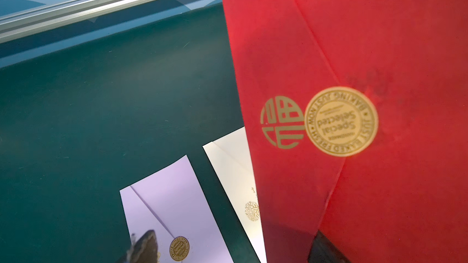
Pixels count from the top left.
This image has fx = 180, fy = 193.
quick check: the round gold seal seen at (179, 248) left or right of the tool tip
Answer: left
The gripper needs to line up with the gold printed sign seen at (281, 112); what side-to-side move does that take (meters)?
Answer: right 0.021 m
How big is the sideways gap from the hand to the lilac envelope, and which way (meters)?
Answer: left 0.091 m
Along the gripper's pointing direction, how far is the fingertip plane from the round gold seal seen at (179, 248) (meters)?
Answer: about 0.083 m
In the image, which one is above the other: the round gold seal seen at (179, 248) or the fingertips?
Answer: the fingertips
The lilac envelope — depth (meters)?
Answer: about 0.259 m
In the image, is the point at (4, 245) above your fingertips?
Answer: no
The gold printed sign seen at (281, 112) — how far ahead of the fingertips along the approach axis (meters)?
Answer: about 0.010 m
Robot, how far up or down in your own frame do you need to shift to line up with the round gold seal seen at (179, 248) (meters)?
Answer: down 0.146 m
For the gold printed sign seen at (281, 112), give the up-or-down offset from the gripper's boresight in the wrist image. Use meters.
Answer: up 0.058 m
